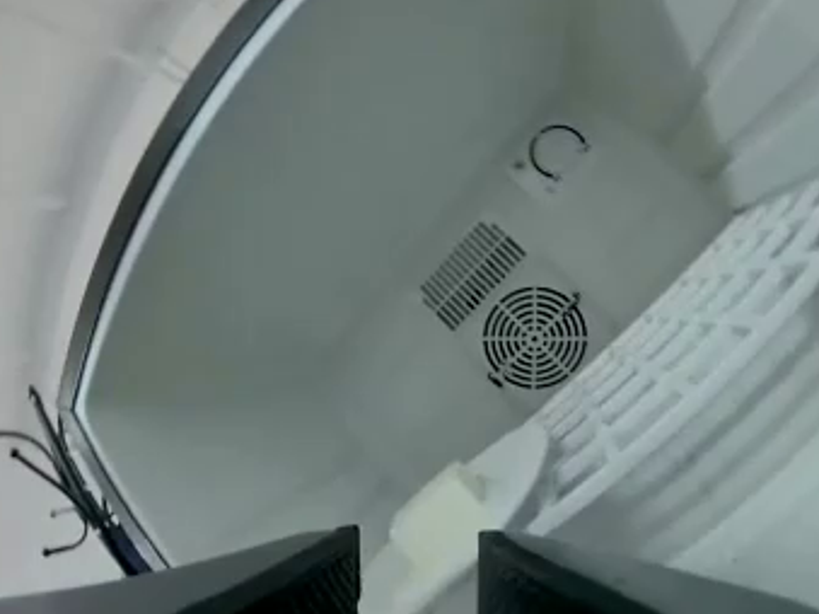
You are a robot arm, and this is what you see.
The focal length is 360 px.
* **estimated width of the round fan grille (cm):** 9
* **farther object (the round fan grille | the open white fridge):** round fan grille
